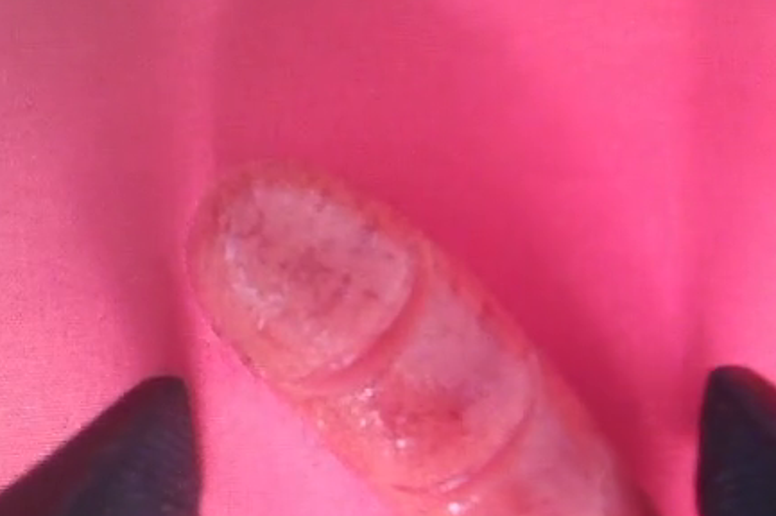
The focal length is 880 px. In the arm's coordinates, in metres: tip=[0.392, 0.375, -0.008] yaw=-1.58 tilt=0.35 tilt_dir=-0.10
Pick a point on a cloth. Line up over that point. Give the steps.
Cloth: at (672, 56)
Spot straight below the gripper: (447, 440)
Offset right in the image ≈ 0.033 m
Offset up in the image ≈ 0.054 m
Image right, in the arm's axes = (cos(yaw), sin(yaw)) = (cos(-1.58), sin(-1.58)) = (-0.009, -1.000)
Image up, in the arm's axes = (-sin(yaw), cos(yaw)) = (1.000, -0.009)
Move = offset right × image right + offset up × image up = 0.033 × (-0.009, -1.000) + 0.054 × (1.000, -0.009) = (0.054, -0.033) m
New position = tip + move = (0.392, 0.375) + (0.054, -0.033) = (0.446, 0.342) m
Length of the move = √(0.054² + (-0.033)²) = 0.063 m
Already lined up (within 0.02 m)? 0.063 ≥ 0.02, so no
